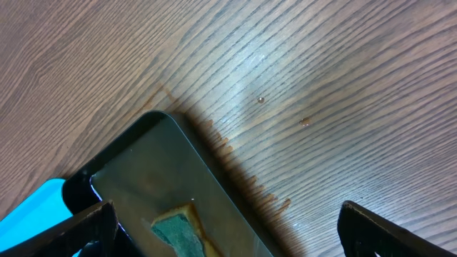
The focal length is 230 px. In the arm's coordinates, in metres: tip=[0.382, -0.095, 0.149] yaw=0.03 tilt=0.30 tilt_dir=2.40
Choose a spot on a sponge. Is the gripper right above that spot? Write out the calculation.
Sponge: pixel (175, 232)
Where the gripper would land: (259, 129)
Gap right in the picture: about -0.089 m
Gap up in the picture: about -0.119 m
Picture right, in the arm's axes = (cos(yaw), sin(yaw)) = (cos(0.03), sin(0.03)) = (1.000, 0.030)
Picture up, in the arm's axes = (-sin(yaw), cos(yaw)) = (-0.030, 1.000)
Move = gap right * picture right + gap up * picture up = -0.089 * (1.000, 0.030) + (-0.119) * (-0.030, 1.000) = (-0.085, -0.122) m
Goal = tip + move = (0.382, -0.095) + (-0.085, -0.122) = (0.297, -0.217) m
Distance to move = sqrt((-0.085)^2 + (-0.122)^2) = 0.149 m
Lined up (within 0.02 m)? 0.149 >= 0.02, so no
